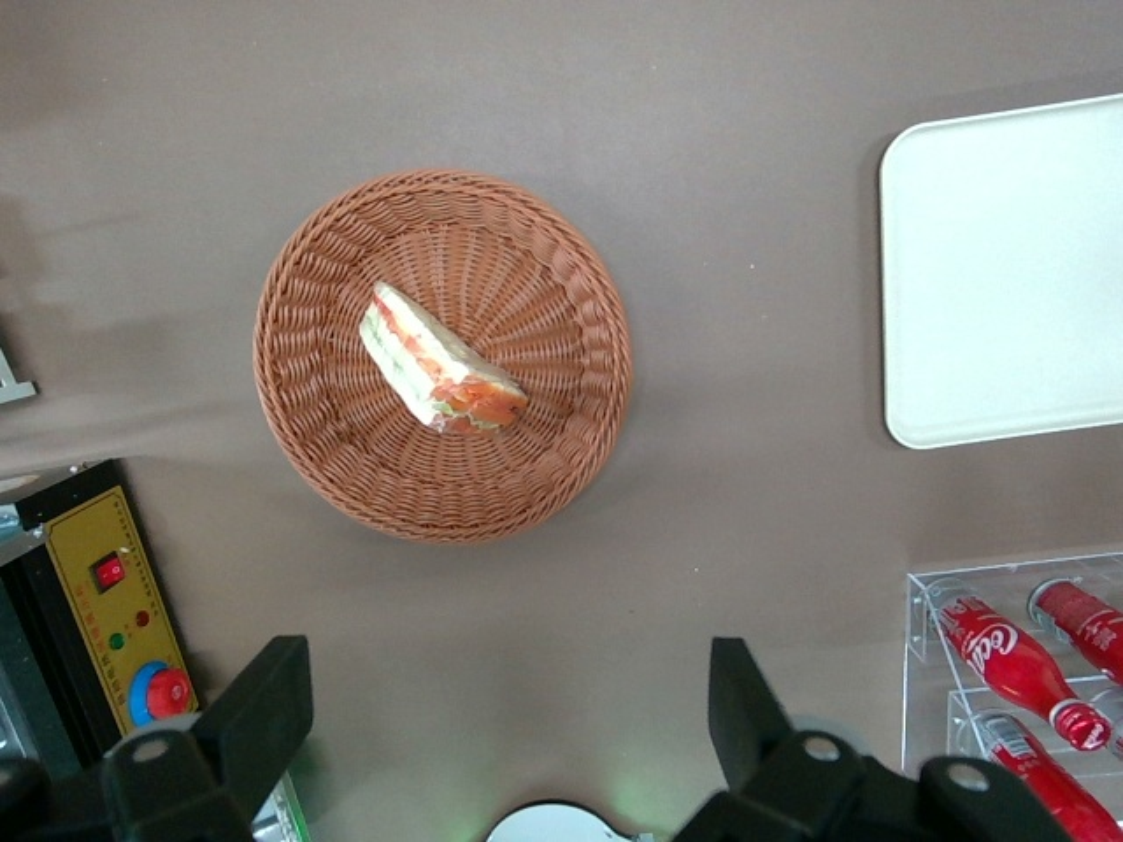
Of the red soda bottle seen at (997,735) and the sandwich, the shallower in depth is the sandwich.
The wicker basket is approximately 291 millimetres in width.
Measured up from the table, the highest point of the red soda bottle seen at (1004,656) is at 173 millimetres.
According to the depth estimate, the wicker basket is 546 millimetres from the camera.
